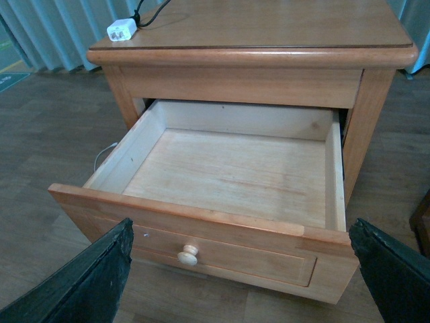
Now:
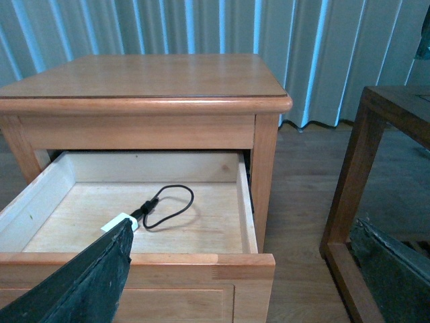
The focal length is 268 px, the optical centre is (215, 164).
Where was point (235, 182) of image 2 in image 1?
[324, 142]
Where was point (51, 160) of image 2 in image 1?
[146, 107]
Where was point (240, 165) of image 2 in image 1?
[333, 125]
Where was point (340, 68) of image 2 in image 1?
out of view
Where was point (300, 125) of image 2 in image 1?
[411, 70]
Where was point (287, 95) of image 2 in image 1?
[413, 45]
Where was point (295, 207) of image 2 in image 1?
[388, 169]
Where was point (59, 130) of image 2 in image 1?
[154, 80]
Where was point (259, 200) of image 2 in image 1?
[349, 164]
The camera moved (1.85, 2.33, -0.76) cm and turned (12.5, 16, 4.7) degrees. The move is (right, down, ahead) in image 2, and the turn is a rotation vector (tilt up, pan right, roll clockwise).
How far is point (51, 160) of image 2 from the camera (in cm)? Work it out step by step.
Same point in image 1: (146, 107)
Lens distortion: small
With the camera's turn undone = (146, 107) rotated by (-12.5, -16, -4.7) degrees = (57, 173)
Parallax in y = 173 - 160 = 13 px
Pixels from centre = 173 - 164 = 9 px
Depth = (focal length * move down - pixels from centre * move ahead) / parallax = (268 * 2.33 - 9 * (-0.76)) / 13 = (624.44 - (-6.84)) / 13 = 631.28 / 13 = 48.6 cm
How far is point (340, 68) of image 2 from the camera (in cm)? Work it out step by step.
Same point in image 1: out of view, so can't triangulate
Depth by eye ≈ 128.8 cm
